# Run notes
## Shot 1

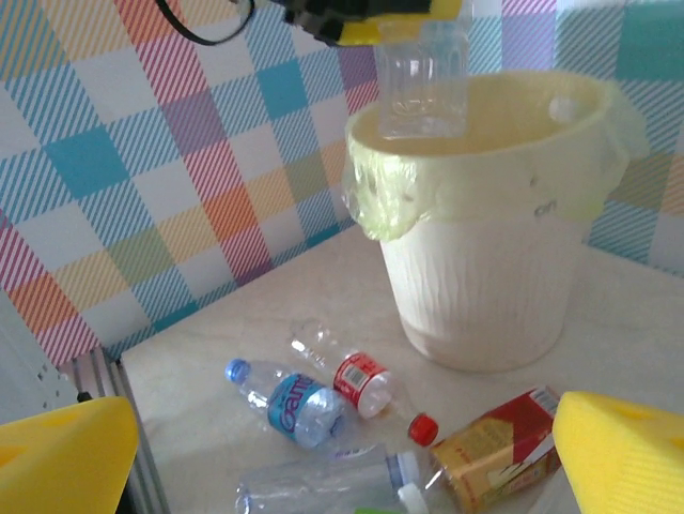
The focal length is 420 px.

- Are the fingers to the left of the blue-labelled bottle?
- no
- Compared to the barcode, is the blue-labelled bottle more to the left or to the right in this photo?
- left
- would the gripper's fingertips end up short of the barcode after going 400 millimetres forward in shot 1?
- no
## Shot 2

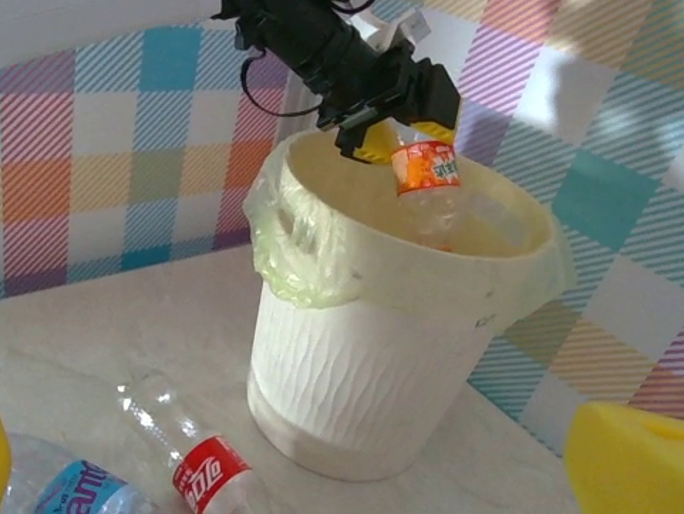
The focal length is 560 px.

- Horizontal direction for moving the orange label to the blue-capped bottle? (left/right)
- left
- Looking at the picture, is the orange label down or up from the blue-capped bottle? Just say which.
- up
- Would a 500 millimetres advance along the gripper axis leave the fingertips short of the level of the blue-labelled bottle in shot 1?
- no
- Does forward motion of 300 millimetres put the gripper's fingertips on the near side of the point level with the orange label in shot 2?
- yes
